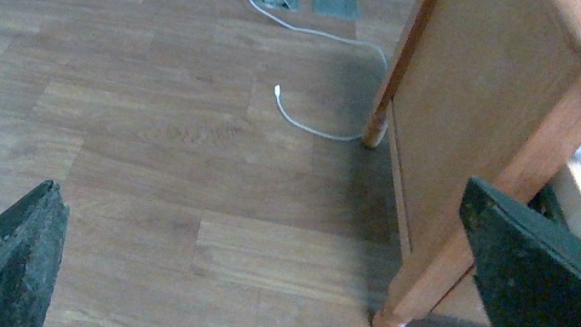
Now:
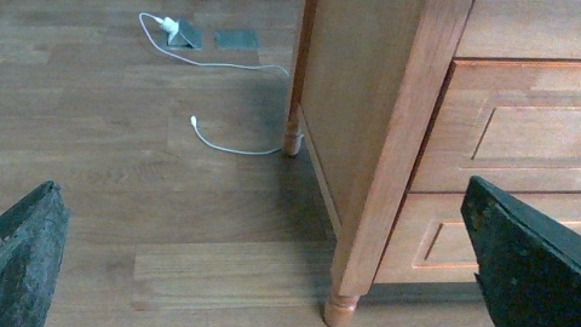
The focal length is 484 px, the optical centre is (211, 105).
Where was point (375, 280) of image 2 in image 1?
[435, 310]
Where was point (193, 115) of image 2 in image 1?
[277, 84]
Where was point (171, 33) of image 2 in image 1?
out of view
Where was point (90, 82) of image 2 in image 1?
[181, 31]
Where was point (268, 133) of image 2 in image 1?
[350, 118]
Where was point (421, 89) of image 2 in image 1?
[539, 162]
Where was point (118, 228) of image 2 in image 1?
[188, 189]
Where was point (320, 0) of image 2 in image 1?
[440, 4]
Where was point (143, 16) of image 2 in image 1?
out of view
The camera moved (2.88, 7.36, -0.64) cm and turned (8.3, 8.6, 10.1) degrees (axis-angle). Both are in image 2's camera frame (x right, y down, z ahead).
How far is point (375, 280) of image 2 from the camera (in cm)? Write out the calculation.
In image 1: (435, 310)
Lens distortion: small
Without the rotation = (435, 310) rotated by (-8.3, -8.6, -10.1) degrees = (402, 344)
Disparity in y = 344 - 280 = 64 px
Pixels from centre = 344 - 105 = 239 px
Depth = (focal length * move down - pixels from centre * move ahead) / disparity = (484 * 7.36 - 239 * (-0.64)) / 64 = (3562.24 - (-152.96)) / 64 = 3715.2 / 64 = 58.0 cm
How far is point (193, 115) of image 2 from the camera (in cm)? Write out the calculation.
In image 1: (277, 84)
Lens distortion: small
Without the rotation = (277, 84) rotated by (-8.3, -8.6, -10.1) degrees = (206, 149)
Disparity in y = 149 - 115 = 34 px
Pixels from centre = 149 - 105 = 44 px
Depth = (focal length * move down - pixels from centre * move ahead) / disparity = (484 * 7.36 - 44 * (-0.64)) / 34 = (3562.24 - (-28.16)) / 34 = 3590.4 / 34 = 105.6 cm
